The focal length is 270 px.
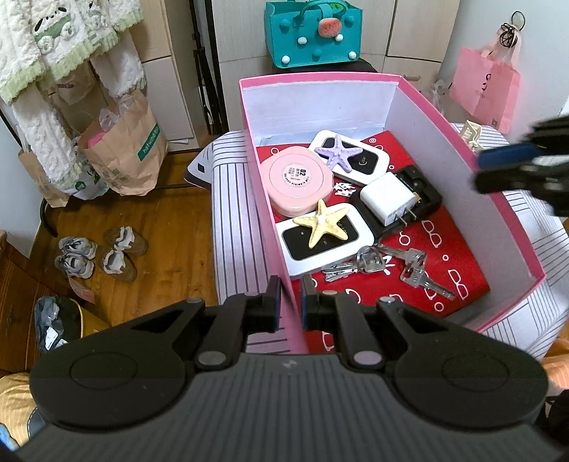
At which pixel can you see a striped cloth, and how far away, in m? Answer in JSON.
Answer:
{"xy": [234, 199], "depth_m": 0.291}

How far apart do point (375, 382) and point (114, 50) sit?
3.609 ft

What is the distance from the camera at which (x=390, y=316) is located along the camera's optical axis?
7.7 centimetres

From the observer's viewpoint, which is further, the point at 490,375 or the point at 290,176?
the point at 290,176

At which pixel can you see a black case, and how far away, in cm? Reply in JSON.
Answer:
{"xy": [417, 184], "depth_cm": 26.6}

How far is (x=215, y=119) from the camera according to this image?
126.3 cm

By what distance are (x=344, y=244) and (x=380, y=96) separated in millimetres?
206

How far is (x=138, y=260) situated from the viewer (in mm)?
990

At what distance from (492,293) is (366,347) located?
0.772 feet

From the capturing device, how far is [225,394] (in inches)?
1.88

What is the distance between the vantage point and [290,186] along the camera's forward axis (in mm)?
270

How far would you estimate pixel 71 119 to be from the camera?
2.867 ft

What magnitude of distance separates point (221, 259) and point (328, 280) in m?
0.106

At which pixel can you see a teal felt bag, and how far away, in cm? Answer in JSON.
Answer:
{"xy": [313, 33], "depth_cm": 66.1}

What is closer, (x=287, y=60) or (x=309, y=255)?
(x=309, y=255)

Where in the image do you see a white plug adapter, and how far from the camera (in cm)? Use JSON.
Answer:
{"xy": [387, 197], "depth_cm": 24.9}

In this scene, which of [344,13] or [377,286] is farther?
[344,13]

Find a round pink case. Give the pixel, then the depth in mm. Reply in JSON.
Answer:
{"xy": [297, 183], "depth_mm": 271}

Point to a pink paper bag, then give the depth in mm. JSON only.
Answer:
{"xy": [487, 89], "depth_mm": 703}

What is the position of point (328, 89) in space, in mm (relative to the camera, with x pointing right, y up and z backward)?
(49, 156, -289)

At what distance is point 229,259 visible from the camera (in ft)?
0.831

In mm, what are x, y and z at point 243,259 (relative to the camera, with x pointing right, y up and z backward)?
(-42, -38, -252)

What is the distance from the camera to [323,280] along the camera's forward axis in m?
0.240
